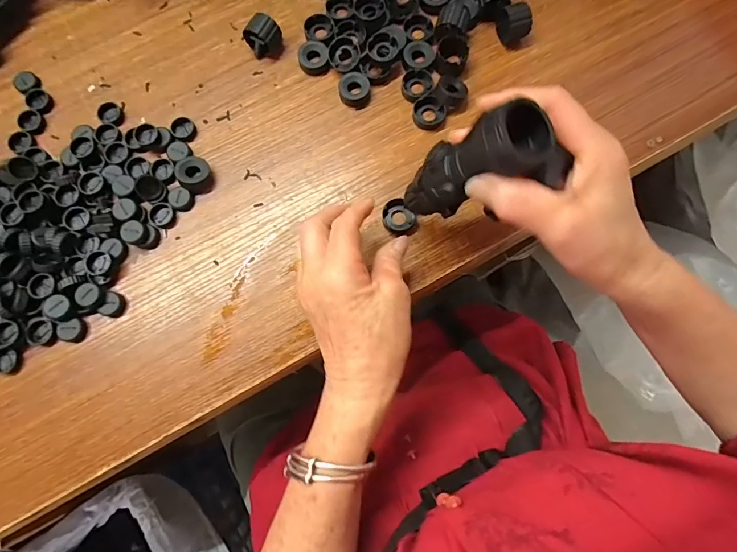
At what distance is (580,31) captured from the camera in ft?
1.387

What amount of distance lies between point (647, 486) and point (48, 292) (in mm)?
458

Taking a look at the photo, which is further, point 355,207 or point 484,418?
point 484,418

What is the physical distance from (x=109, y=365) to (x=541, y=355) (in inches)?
17.00

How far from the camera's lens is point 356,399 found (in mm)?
284

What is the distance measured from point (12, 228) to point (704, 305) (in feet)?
1.770

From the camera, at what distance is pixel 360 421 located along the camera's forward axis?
0.285 meters

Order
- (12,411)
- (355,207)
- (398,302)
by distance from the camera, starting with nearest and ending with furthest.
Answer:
(398,302), (355,207), (12,411)

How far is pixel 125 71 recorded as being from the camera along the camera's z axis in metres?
0.414

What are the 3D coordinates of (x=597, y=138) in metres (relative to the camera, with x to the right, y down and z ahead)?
(0.134, -0.080, 0.245)

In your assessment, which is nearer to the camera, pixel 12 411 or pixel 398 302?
pixel 398 302

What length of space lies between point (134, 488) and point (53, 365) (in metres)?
0.328

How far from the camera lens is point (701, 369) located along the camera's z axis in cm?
29.8

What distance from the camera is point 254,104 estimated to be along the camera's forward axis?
408 millimetres

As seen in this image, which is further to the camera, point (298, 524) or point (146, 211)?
point (146, 211)

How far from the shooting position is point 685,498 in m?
0.230

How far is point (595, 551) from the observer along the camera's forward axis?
0.706ft

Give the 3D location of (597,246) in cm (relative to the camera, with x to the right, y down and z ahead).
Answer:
(13.3, -1.7, 24.4)

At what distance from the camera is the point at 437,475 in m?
0.362

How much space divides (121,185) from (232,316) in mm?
154

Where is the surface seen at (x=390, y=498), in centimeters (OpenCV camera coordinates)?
(1.9, 19.1, 35.9)

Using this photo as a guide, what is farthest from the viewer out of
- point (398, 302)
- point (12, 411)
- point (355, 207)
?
point (12, 411)

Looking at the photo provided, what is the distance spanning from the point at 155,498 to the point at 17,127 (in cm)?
48.7
